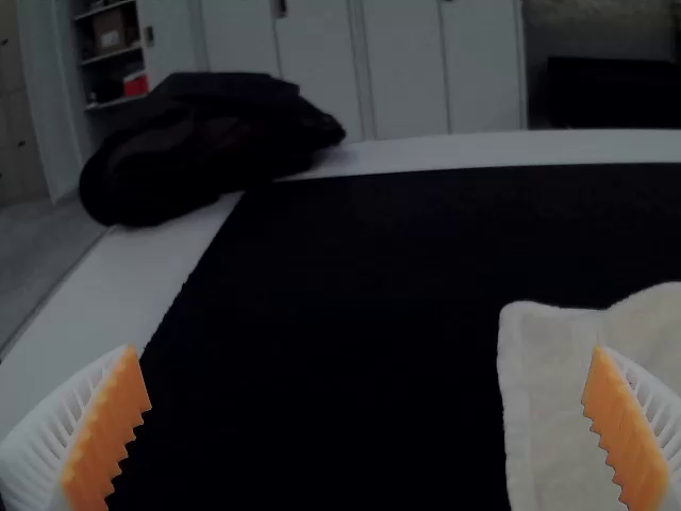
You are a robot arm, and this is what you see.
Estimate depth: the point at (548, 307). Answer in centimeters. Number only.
49.9
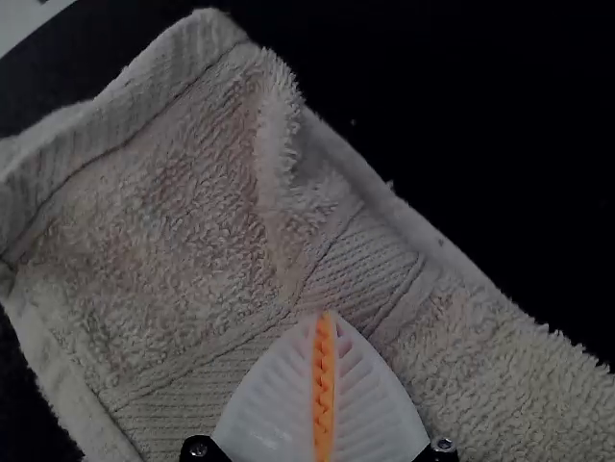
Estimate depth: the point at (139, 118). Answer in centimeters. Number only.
14.7
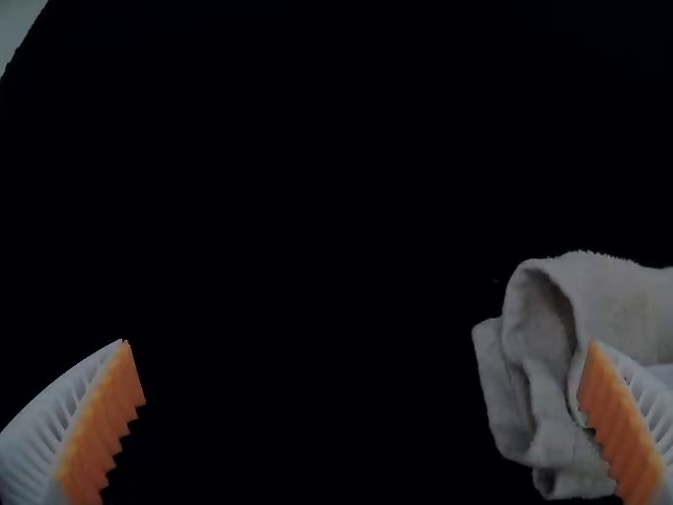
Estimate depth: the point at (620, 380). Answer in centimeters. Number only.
10.5
